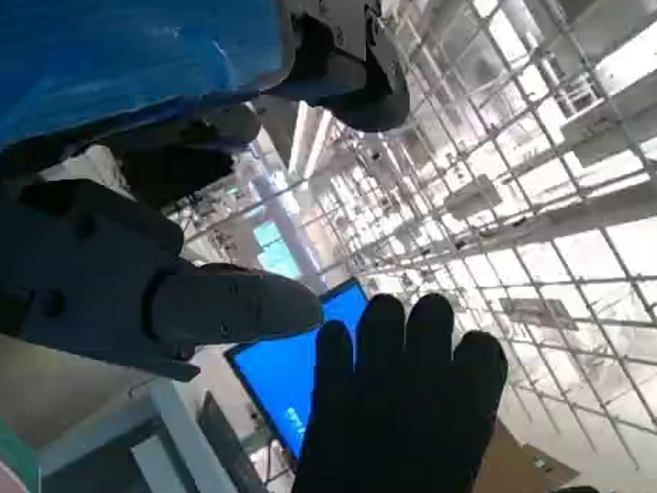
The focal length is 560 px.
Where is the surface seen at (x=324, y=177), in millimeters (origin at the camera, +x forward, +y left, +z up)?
(5748, 49, 719)

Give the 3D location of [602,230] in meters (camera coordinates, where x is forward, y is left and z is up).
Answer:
(3.843, -1.849, 0.107)

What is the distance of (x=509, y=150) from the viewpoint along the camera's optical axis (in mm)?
4426

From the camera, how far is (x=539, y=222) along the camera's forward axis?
14.656ft

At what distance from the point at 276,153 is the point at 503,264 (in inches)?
94.34

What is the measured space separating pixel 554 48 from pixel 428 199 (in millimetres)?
2506

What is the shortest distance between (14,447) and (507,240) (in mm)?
4837

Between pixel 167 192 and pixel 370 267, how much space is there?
4.308 metres

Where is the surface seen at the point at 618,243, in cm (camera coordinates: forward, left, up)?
(387.2, -196.6, 2.1)

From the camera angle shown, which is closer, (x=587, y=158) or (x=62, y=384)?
(x=62, y=384)

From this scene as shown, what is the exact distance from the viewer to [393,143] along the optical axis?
595.6 cm

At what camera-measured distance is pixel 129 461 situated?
4.006 feet

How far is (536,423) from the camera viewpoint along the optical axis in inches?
219.11

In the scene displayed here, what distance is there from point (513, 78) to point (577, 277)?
1622 millimetres

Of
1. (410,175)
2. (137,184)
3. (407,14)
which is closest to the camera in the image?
(137,184)

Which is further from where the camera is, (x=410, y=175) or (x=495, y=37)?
(x=410, y=175)

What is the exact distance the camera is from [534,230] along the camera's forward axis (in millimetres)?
4557

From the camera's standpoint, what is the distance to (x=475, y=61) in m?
4.250

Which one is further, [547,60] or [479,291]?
[479,291]

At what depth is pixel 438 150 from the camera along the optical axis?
5319mm

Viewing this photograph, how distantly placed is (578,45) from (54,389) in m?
3.222

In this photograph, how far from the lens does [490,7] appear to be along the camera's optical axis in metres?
3.775

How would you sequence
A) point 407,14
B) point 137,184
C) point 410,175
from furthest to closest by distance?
1. point 410,175
2. point 407,14
3. point 137,184
